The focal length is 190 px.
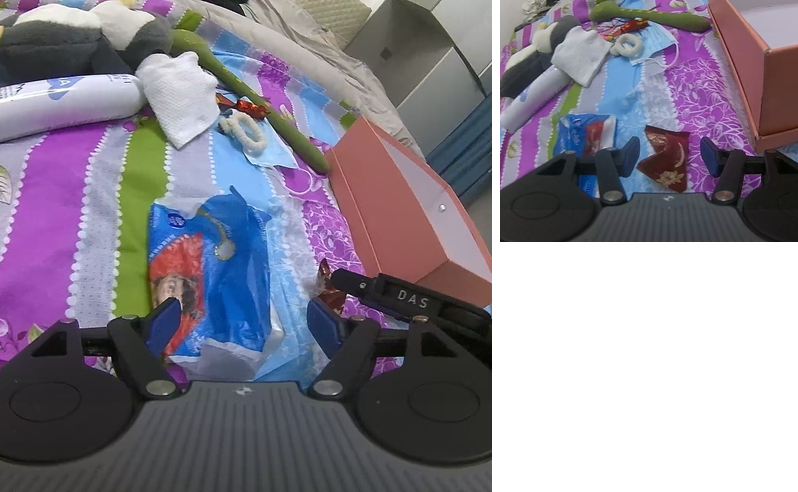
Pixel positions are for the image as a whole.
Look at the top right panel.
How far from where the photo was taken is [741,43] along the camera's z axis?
128mm

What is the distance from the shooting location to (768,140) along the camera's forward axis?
0.141m

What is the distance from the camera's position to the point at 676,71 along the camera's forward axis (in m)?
0.260

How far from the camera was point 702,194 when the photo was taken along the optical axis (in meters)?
0.066

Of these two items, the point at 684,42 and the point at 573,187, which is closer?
the point at 573,187

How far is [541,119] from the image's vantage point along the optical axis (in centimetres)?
32.9

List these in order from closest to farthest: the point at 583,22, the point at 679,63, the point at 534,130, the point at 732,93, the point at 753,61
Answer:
the point at 753,61 → the point at 732,93 → the point at 679,63 → the point at 534,130 → the point at 583,22

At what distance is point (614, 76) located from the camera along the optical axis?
33.6 cm

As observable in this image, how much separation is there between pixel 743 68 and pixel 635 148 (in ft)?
0.379

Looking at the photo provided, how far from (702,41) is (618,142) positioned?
218 mm

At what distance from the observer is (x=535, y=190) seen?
0.063 m

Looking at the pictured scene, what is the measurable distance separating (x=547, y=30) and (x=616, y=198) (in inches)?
19.60

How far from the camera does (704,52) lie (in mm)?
279

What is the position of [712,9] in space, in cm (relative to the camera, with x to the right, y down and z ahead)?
(10.2, -18.2, 25.9)

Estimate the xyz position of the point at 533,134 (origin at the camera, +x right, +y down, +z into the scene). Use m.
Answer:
(-0.224, 0.032, 0.319)

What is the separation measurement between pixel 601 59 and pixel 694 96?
0.223 metres

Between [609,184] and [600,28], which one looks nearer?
[609,184]
